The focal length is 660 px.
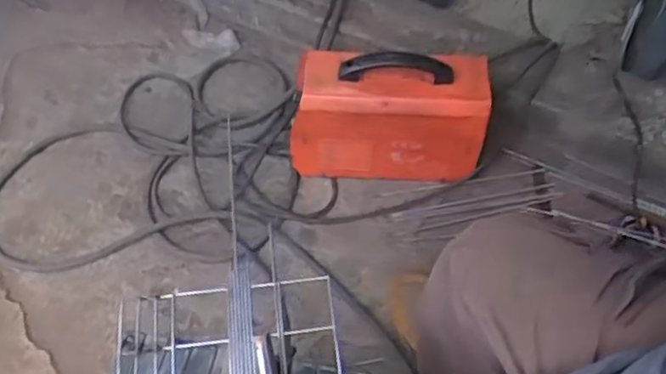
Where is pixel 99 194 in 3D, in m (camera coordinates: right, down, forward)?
(-0.436, 0.014, 1.242)

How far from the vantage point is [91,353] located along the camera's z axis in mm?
1093

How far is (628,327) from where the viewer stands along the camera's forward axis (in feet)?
1.712

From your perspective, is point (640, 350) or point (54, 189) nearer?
point (640, 350)

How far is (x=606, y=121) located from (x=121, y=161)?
899 millimetres

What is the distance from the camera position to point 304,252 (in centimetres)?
115.4

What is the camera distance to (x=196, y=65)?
1403mm

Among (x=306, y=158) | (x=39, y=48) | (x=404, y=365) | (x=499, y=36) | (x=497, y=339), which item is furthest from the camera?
(x=39, y=48)

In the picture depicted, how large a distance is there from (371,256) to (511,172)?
0.978 ft

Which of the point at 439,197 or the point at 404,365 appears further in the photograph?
the point at 439,197

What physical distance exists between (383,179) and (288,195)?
0.177 metres

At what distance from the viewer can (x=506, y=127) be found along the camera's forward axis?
1.176 metres

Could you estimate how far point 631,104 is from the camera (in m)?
1.170

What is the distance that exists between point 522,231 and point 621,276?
9.0 cm

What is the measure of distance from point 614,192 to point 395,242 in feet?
1.347

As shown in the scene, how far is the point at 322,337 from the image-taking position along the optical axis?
1058 millimetres

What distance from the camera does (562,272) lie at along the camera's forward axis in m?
0.553

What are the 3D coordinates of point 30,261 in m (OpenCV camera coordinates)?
(-0.538, 0.132, 1.179)

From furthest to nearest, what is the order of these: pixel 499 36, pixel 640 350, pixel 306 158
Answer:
1. pixel 499 36
2. pixel 306 158
3. pixel 640 350

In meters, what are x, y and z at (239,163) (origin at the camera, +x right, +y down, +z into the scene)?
(-0.178, -0.044, 1.260)

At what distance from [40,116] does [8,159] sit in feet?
0.436

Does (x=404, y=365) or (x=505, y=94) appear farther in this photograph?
(x=505, y=94)

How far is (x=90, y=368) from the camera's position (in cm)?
107.9
